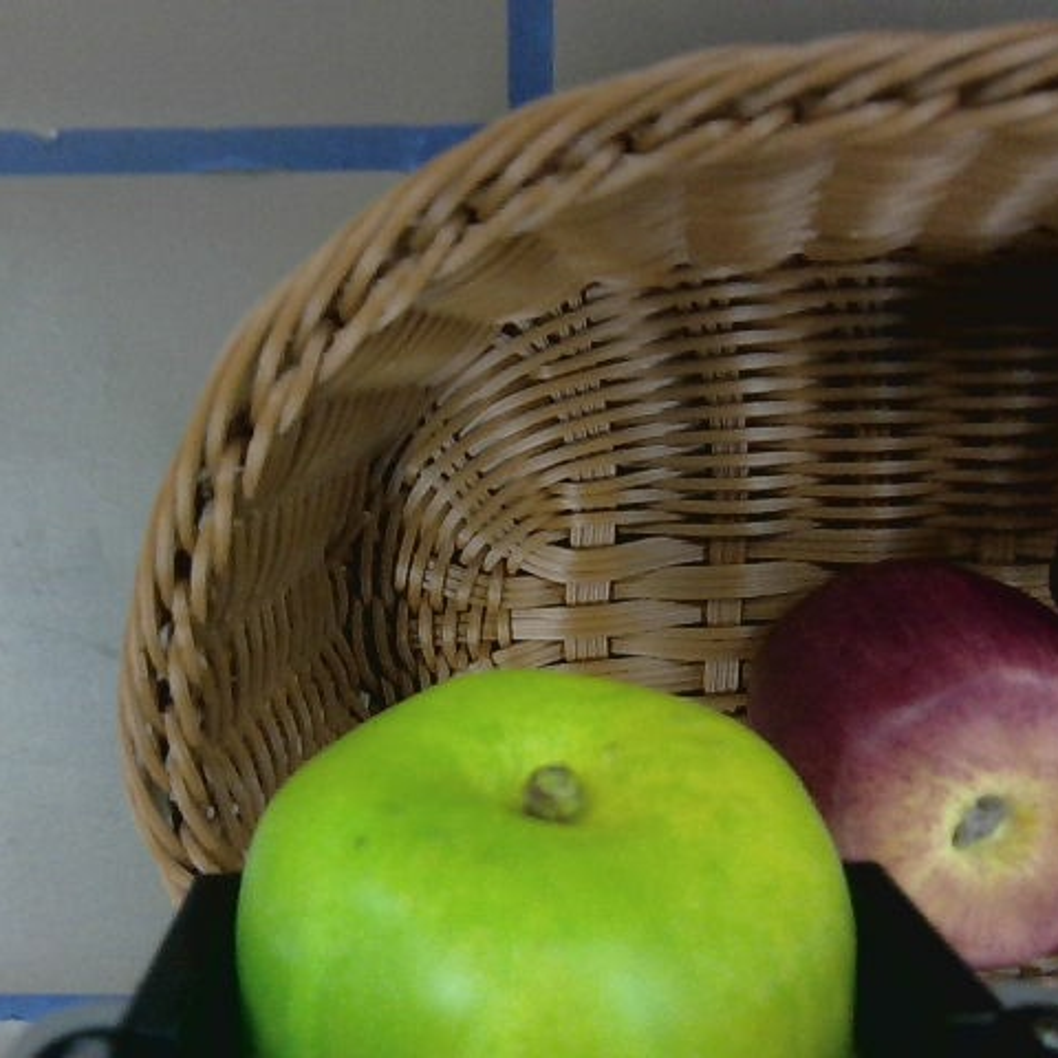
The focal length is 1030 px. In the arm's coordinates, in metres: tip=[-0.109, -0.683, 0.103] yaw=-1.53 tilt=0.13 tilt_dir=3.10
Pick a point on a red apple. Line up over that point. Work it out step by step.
Red apple: pixel (968, 748)
Going straight down, the gripper lands at: (508, 669)
Gap right in the picture: about 0.081 m
Gap up in the picture: about 0.009 m (measured parallel to the ground, though from here the point appears below the landing spot)
Picture right, in the arm's axes = (cos(yaw), sin(yaw)) = (cos(-1.53), sin(-1.53)) = (0.041, -0.999)
Picture up, in the arm's axes = (-sin(yaw), cos(yaw)) = (0.999, 0.041)
Move = gap right * picture right + gap up * picture up = 0.081 * (0.041, -0.999) + 0.009 * (0.999, 0.041) = (0.012, -0.081) m
New position = tip + move = (-0.109, -0.683) + (0.012, -0.081) = (-0.097, -0.764) m
Distance to move = sqrt(0.012^2 + (-0.081)^2) = 0.082 m
Lined up to begin with (within 0.02 m)? 0.082 >= 0.02, so no
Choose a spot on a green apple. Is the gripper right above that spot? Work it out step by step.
Green apple: pixel (556, 865)
Going straight down, the gripper lands at: (508, 669)
Gap right in the picture: about 0.001 m
Gap up in the picture: about 0.027 m (measured parallel to the ground, though from here the point appears below the landing spot)
Picture right, in the arm's axes = (cos(yaw), sin(yaw)) = (cos(-1.53), sin(-1.53)) = (0.041, -0.999)
Picture up, in the arm's axes = (-sin(yaw), cos(yaw)) = (0.999, 0.041)
Move = gap right * picture right + gap up * picture up = 0.001 * (0.041, -0.999) + 0.027 * (0.999, 0.041) = (0.027, 0.000) m
New position = tip + move = (-0.109, -0.683) + (0.027, 0.000) = (-0.082, -0.683) m
Distance to move = sqrt(0.027^2 + 0.000^2) = 0.027 m
Lined up (within 0.02 m)? 0.027 >= 0.02, so no
